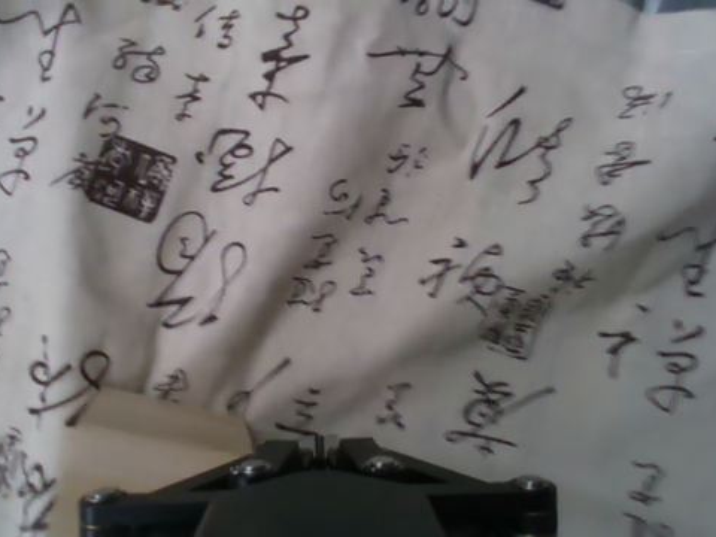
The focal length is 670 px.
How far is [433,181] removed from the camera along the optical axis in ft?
0.935

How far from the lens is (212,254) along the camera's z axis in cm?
28.3

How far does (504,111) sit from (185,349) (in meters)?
0.168

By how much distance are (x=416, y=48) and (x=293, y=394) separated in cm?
15.5

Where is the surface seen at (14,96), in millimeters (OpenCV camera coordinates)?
(-147, -74, 283)

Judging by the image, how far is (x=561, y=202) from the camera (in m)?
0.285

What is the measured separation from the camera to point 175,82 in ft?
0.933

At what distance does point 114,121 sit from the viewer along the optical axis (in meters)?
0.284

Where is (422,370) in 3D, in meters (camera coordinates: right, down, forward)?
(0.027, 0.043, 0.283)

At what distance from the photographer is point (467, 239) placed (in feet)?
0.934

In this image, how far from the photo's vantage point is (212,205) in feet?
0.930

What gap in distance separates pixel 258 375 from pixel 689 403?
0.587 feet

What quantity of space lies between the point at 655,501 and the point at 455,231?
138 millimetres

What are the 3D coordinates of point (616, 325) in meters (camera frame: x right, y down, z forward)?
(0.107, 0.024, 0.286)

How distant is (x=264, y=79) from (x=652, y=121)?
0.162 metres

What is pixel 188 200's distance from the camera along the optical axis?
11.17 inches

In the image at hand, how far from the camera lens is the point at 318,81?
0.284 metres

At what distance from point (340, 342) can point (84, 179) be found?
0.129 metres
